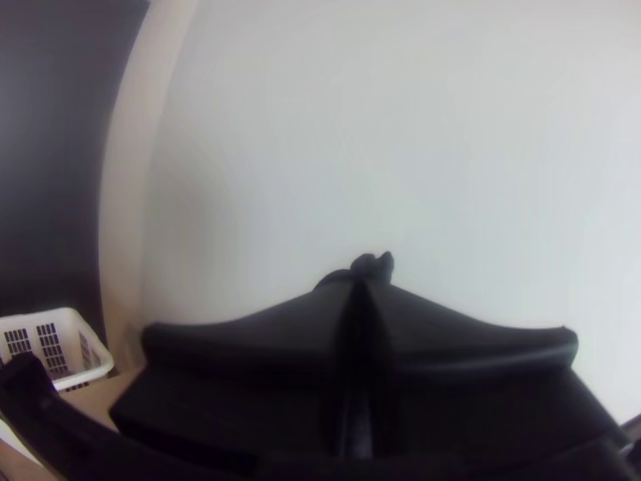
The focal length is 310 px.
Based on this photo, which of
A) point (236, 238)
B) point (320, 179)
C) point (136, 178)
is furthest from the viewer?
point (136, 178)

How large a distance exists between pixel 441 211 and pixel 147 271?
0.951m

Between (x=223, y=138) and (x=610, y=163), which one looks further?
(x=223, y=138)

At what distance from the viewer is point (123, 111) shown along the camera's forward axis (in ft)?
3.395

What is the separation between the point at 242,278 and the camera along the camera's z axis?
70.4cm

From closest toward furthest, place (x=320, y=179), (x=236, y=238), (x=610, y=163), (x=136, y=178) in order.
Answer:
(x=610, y=163)
(x=320, y=179)
(x=236, y=238)
(x=136, y=178)

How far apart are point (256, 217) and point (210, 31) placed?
1.981 feet

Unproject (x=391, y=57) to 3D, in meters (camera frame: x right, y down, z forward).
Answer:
(0.124, -0.338, 0.483)

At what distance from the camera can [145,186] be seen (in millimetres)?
913

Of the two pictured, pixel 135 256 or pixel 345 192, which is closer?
pixel 345 192

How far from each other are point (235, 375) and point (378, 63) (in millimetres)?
586

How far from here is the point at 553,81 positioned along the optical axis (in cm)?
34.6

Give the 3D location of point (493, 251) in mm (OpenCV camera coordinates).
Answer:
(277, 24, 439)

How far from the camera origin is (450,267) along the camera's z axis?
477 millimetres

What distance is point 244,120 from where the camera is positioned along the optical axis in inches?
26.21

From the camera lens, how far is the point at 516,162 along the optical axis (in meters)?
0.404

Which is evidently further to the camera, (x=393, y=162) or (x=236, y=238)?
(x=236, y=238)

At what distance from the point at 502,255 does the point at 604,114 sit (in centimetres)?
31.2

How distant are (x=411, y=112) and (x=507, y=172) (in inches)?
7.64

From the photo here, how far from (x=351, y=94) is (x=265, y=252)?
371 mm

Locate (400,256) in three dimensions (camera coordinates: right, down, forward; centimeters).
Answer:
(13.7, 2.8, 51.7)

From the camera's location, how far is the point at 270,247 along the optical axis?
25.68 inches

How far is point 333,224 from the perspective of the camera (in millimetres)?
573
